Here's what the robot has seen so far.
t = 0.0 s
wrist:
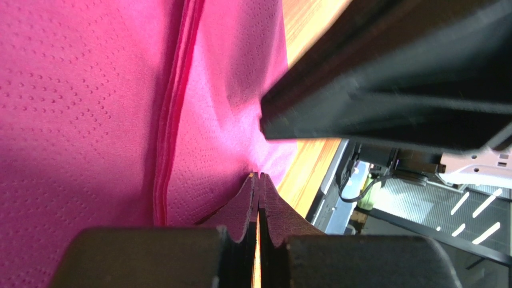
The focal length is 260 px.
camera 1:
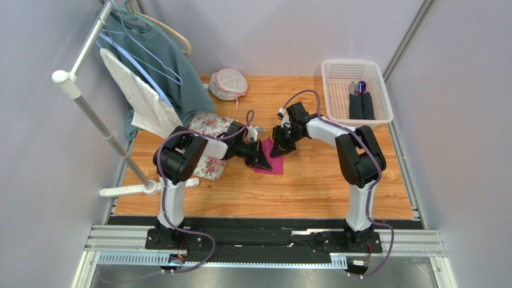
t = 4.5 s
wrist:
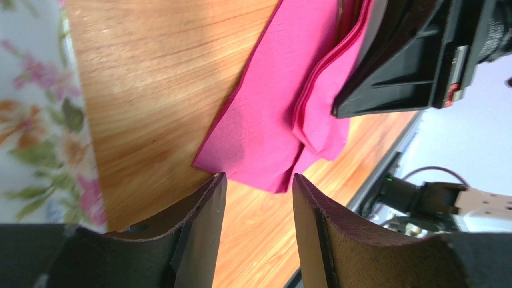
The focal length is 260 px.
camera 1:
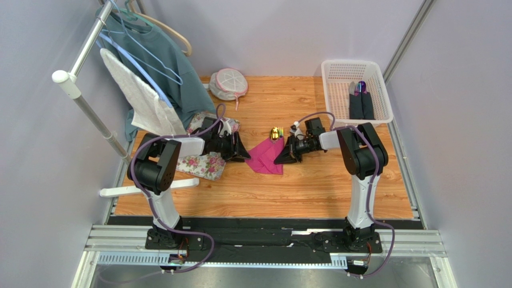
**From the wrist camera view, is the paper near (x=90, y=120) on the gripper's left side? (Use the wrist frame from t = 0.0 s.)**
Yes

